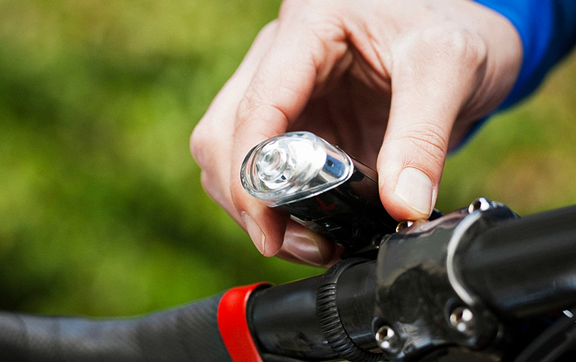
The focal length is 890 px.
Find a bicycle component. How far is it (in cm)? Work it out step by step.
Pixel: (318, 189)
Endpoints: (253, 149), (392, 231)
Span in pixels = sqrt((392 - 253)**2 + (231 - 149)**2) = 161 px
Physical span ~ 5.6 cm
Distance = focal length * physical span / span in pixels = 890 * 5.6 / 161 = 31.0 cm
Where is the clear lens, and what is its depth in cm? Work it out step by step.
Pixel: (293, 167)
Endpoints: (240, 176), (351, 160)
Span in pixels = sqrt((351 - 240)**2 + (176 - 160)**2) = 112 px
Physical span ~ 3.8 cm
Distance = focal length * physical span / span in pixels = 890 * 3.8 / 112 = 30.2 cm
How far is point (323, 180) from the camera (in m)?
0.303
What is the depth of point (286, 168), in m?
0.301
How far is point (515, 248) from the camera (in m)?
0.258
